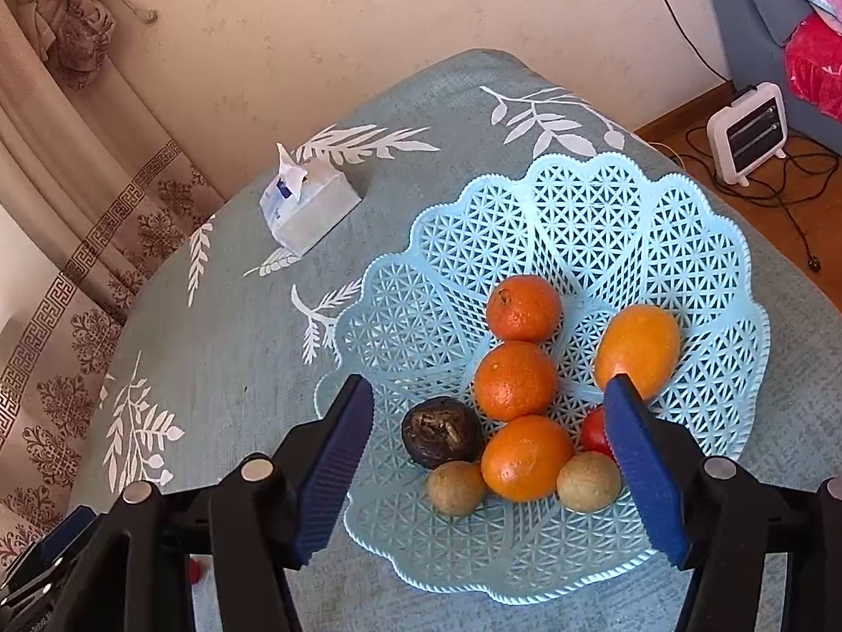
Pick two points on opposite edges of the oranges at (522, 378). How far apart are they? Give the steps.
Physical span ≈ 4.1 cm
Opposite edges: (471, 389), (556, 371)
Span in pixels = sqrt((556 - 471)^2 + (389 - 371)^2) = 87 px
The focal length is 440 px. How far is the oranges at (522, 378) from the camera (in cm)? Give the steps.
Distance = focal length * physical span / span in pixels = 440 * 4.1 / 87 = 20.7 cm
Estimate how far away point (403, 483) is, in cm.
19.6
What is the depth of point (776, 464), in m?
0.14
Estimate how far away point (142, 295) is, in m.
0.61
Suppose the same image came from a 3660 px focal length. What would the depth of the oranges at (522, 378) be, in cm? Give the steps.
Distance = focal length * physical span / span in pixels = 3660 * 4.1 / 87 = 172.5 cm
